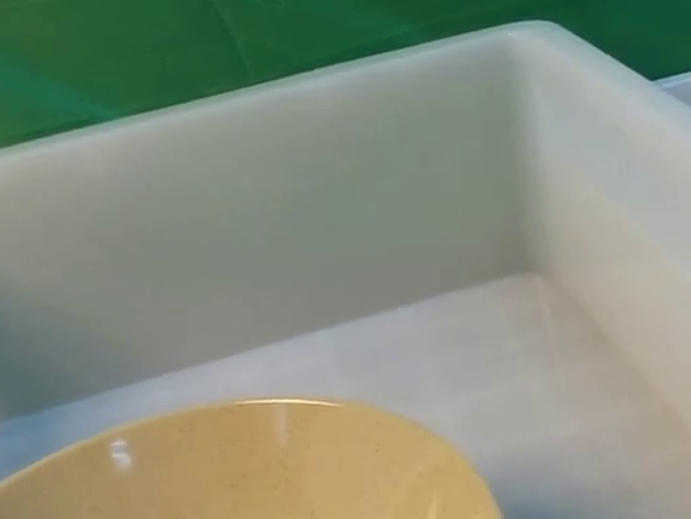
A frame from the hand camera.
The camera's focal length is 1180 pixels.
<question>How far does the camera sit from the point at (98, 152)? Answer in a sentence.</question>
<answer>Measured from the camera, the point at (98, 152) is 643 mm away.</answer>
<question>The point at (55, 473) closer than 700 mm to the lens?</question>
<answer>yes</answer>
<question>Who's farther from the camera here, the point at (411, 98) or the point at (530, 471)? Answer in a sentence.</question>
<answer>Measured from the camera, the farther of the point at (411, 98) and the point at (530, 471) is the point at (411, 98).</answer>
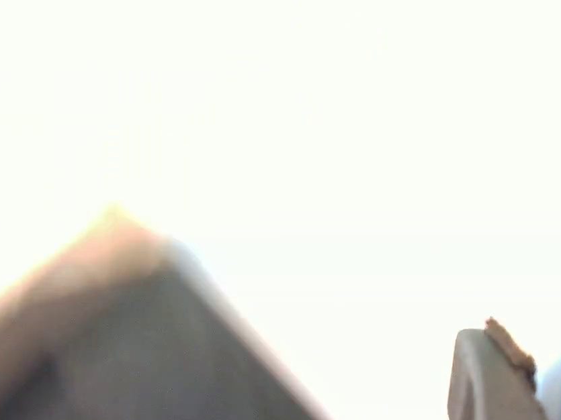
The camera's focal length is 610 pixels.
<question>How far does the camera sit from the point at (27, 359)? Answer in a sentence.</question>
<answer>Measured from the camera, the point at (27, 359) is 323 mm away.</answer>
<question>The point at (15, 286) closer than 210 mm to the lens?</question>
<answer>no</answer>
<question>Who's farther from the camera here, the point at (113, 307) or the point at (125, 18)? Answer in a sentence.</question>
<answer>Measured from the camera, the farther of the point at (113, 307) and the point at (125, 18) is the point at (125, 18).</answer>
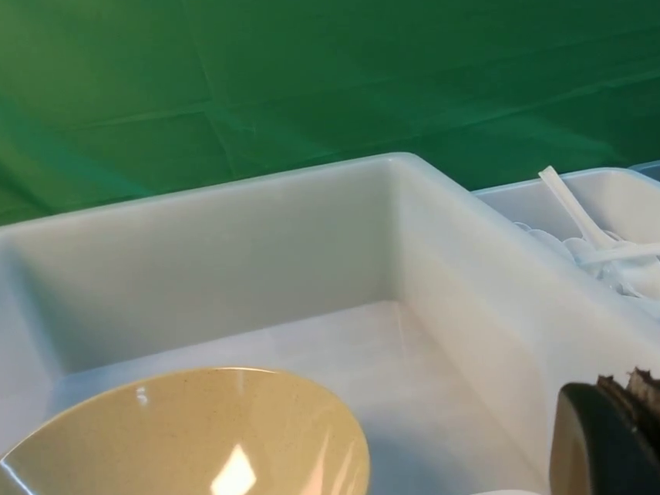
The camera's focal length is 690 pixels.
<question>How far does the camera sit from the point at (185, 253)? Answer in a sentence.</question>
<answer>Measured from the camera, the point at (185, 253) is 651 mm away.</answer>
<question>The point at (316, 334) closer than 1000 mm to the lens?</question>
<answer>yes</answer>
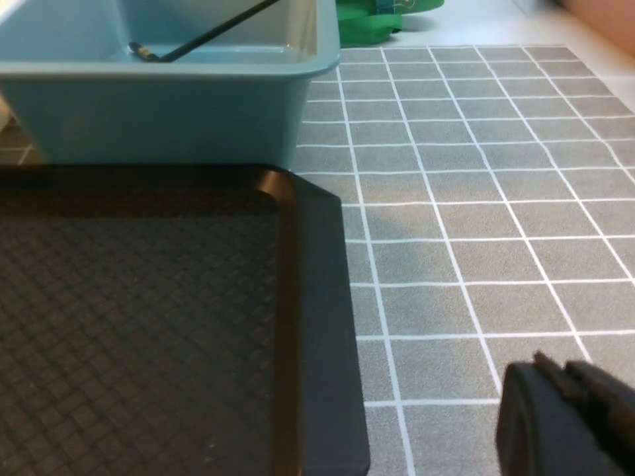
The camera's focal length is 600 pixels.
<question>How far does the camera sit from the point at (618, 314)? Answer in a sentence.</question>
<answer>Measured from the camera, the point at (618, 314) is 332 mm away.</answer>
<question>The point at (561, 303) closer than 700 mm to the lens?</question>
<answer>yes</answer>
